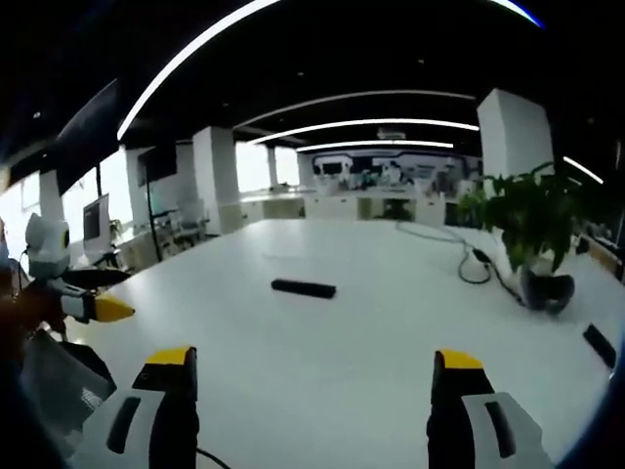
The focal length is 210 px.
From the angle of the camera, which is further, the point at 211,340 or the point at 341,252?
the point at 341,252

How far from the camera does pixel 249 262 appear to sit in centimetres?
64.3

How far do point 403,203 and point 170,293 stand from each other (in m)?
3.365

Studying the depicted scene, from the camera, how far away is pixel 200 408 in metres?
0.179

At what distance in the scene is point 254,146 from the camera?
4645 millimetres

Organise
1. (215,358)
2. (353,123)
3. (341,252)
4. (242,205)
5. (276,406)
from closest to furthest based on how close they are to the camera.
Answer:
(276,406) < (215,358) < (341,252) < (242,205) < (353,123)

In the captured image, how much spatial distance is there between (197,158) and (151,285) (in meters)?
4.096

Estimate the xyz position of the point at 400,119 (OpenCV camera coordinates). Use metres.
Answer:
(1.952, -2.958, 3.656)

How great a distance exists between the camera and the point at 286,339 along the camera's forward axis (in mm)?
316

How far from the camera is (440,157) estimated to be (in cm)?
418.9

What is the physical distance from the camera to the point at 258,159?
482.8 centimetres

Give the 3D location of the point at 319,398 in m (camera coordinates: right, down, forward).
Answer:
(0.007, 0.183, 0.210)

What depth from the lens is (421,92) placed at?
2485 millimetres

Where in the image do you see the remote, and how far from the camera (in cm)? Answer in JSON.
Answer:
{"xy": [302, 288], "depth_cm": 45.4}

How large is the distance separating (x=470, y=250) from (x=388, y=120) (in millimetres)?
4505

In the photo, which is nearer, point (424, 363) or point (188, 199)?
point (424, 363)

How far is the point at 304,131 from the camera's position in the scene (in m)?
4.880

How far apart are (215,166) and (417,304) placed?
13.708ft
